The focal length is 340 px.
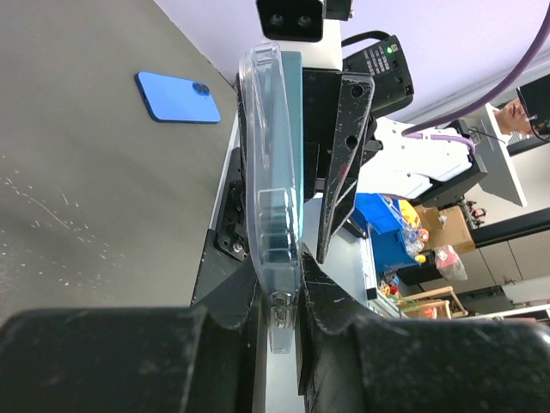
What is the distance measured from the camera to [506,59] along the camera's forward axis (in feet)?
2.339

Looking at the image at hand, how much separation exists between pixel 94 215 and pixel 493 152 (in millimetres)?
956

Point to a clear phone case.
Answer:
(262, 172)

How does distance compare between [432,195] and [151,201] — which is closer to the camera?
[151,201]

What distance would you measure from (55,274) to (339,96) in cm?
27.1

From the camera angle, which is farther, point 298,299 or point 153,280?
point 153,280

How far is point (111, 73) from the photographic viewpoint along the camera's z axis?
40.8cm

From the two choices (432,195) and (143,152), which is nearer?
(143,152)

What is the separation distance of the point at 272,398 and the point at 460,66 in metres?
0.744

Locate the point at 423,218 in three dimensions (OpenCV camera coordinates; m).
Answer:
(1.744, 0.133, 4.060)

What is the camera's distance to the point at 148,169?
40.5 centimetres

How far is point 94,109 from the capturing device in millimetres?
370

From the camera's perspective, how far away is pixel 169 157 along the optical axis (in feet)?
1.454

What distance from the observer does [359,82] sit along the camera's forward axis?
8.62 inches

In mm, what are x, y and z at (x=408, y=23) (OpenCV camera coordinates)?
(248, -352, 639)

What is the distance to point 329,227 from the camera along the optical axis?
8.32 inches

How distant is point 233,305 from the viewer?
0.080 metres

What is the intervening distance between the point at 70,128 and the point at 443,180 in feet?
1.583
